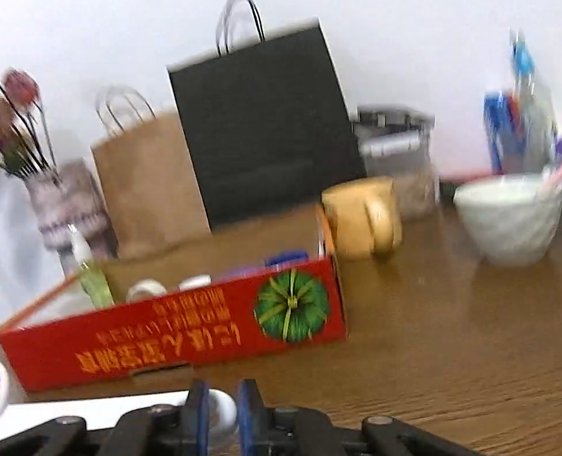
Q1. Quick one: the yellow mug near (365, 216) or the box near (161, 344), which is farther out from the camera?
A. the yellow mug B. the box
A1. A

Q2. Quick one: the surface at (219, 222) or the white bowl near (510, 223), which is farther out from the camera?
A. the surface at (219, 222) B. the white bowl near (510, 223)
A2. A

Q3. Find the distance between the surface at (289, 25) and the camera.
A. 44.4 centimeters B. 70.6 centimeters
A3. B

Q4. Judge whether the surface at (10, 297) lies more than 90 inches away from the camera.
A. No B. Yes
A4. A

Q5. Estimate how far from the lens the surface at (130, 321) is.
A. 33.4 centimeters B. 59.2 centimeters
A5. A

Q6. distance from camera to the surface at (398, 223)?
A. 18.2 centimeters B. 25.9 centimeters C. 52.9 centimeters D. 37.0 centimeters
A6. C

